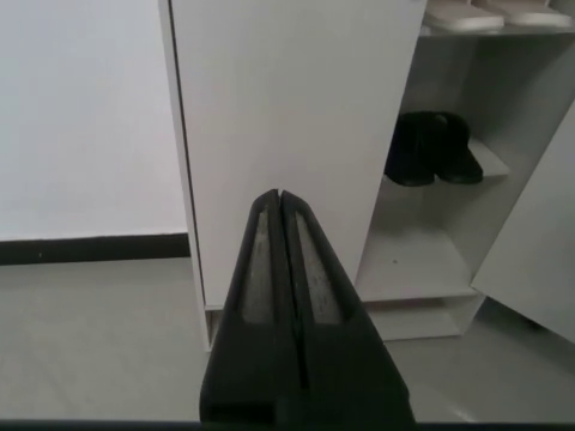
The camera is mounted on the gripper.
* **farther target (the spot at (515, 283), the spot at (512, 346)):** the spot at (512, 346)
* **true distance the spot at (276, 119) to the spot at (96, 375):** 56.7 centimeters
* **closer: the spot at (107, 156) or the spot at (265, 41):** the spot at (265, 41)
